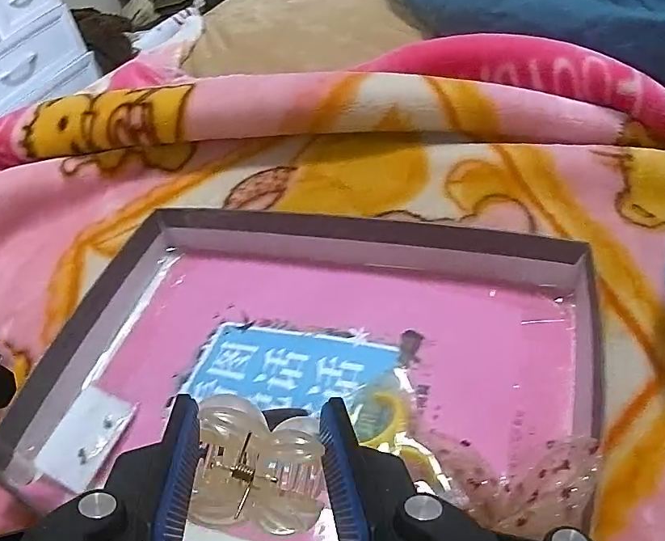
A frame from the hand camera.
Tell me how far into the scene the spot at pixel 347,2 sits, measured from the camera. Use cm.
approx. 85.3 centimetres
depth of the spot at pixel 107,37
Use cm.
approx. 139.7 centimetres
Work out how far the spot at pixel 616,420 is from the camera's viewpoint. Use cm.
approx. 22.3 centimetres
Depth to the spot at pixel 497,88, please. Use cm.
approx. 38.2 centimetres
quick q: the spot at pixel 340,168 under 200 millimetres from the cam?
no
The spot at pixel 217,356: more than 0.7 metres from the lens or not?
no
